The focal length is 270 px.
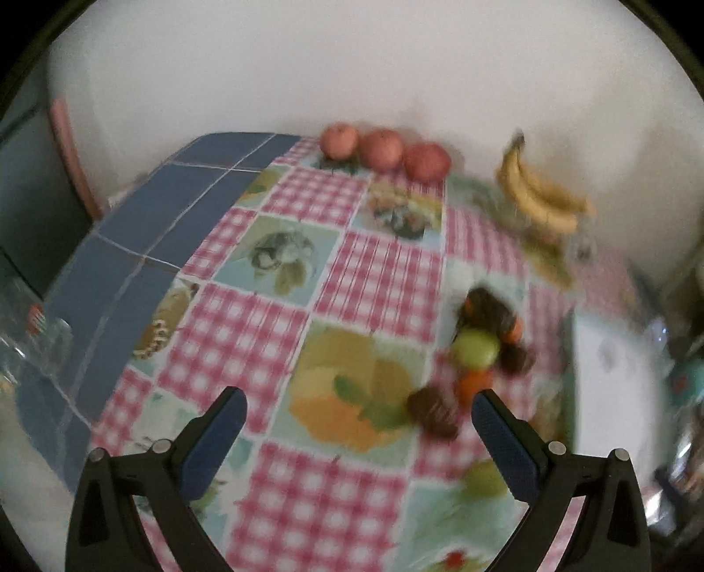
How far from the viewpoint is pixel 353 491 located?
0.177m

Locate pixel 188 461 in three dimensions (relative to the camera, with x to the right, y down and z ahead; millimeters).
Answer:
(-48, 43, 57)

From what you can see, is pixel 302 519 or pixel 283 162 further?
pixel 283 162

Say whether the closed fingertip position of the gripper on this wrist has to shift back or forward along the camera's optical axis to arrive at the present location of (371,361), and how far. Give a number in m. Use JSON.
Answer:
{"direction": "forward", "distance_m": 0.107}

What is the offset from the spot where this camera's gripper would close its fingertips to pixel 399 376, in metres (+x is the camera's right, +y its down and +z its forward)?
(0.038, 0.025, 0.103)

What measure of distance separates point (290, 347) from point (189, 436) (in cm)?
17.1

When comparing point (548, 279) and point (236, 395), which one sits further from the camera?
point (548, 279)

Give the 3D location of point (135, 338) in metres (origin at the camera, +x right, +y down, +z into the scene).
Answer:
(-0.235, 0.030, 0.215)

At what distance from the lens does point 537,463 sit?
55 mm

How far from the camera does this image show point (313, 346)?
239 millimetres

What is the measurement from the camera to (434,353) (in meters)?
0.248

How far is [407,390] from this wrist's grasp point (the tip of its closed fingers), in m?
0.112

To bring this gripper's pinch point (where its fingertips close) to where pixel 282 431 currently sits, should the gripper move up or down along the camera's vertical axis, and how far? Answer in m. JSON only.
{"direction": "down", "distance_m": 0.064}

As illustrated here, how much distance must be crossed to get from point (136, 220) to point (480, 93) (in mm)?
604

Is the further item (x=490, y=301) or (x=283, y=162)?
(x=283, y=162)

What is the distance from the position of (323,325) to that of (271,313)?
0.170 feet

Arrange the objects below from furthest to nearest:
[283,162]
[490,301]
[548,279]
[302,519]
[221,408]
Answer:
[283,162] > [548,279] > [490,301] > [302,519] > [221,408]

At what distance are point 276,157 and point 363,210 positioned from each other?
0.213 metres

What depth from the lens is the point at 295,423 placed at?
0.662ft

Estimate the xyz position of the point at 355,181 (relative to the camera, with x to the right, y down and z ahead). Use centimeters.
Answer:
(-0.2, -19.3, 37.5)

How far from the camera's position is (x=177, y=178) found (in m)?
0.363

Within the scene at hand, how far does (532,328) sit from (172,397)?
15.34 inches

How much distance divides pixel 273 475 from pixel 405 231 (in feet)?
0.980

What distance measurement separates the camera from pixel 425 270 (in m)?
0.298

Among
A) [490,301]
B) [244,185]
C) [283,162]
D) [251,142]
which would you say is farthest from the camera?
[251,142]

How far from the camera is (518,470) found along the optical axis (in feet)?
0.205

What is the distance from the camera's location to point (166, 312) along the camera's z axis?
23.7 cm
